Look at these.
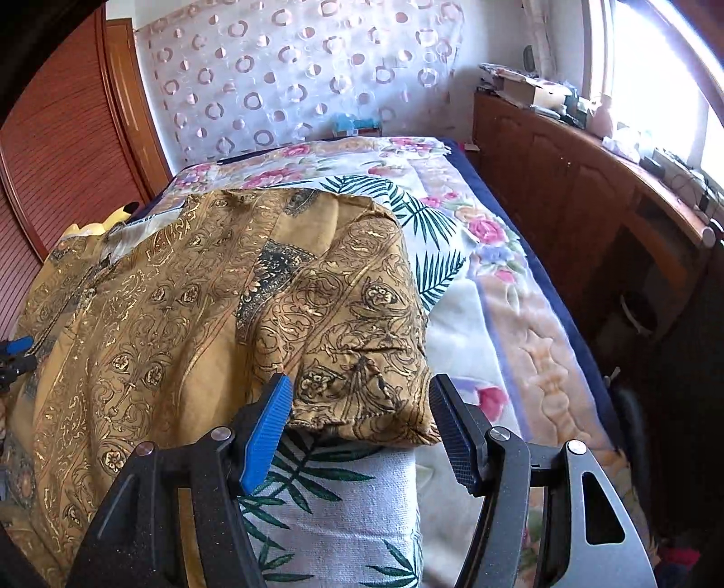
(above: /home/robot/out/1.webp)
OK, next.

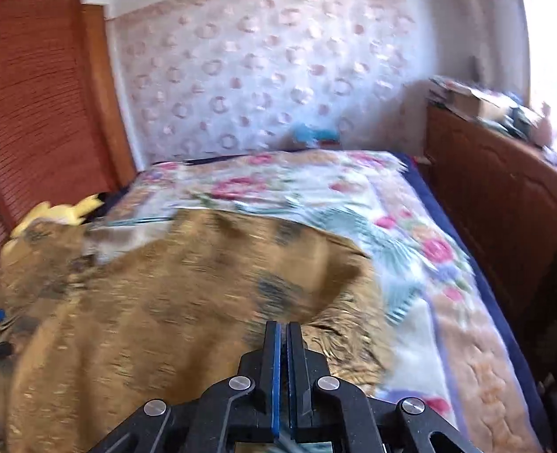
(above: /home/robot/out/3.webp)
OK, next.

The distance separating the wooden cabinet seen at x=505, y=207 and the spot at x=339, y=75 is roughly 1.36 m.
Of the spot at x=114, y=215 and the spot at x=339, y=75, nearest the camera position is the spot at x=114, y=215.
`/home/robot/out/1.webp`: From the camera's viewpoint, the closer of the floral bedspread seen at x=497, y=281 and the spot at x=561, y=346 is the spot at x=561, y=346.
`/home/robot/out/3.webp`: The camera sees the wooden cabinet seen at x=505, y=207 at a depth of 0.94 m.
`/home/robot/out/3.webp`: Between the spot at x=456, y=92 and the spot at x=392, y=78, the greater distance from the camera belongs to the spot at x=392, y=78.
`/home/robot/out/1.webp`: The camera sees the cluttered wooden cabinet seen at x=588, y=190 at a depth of 0.74 m.
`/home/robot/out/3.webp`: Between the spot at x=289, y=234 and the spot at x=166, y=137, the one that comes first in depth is the spot at x=289, y=234.
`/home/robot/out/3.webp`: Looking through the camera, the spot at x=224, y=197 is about 1.09 m away.
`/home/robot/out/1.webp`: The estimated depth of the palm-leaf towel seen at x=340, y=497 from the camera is 0.12 m.
